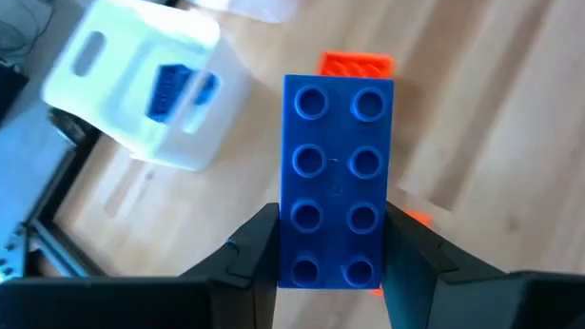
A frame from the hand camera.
Could you estimate how far point (269, 83) is from the camera? (Unit: m)
=> 0.328 m.
Estimate the camera's range to the blue block located at (337, 172). (Unit: m)
=> 0.089 m.
What's the z-distance of point (339, 305) from the camera? (Unit: m)
=> 0.243 m.
Report the point-to-point distance between point (317, 211) and the blue block located at (337, 172). (Unit: m)
=> 0.013 m.
Range to point (212, 257)? (Unit: m)
=> 0.067 m.
Find which of point (317, 211) and point (218, 218) lies farther from the camera.
=> Point (218, 218).
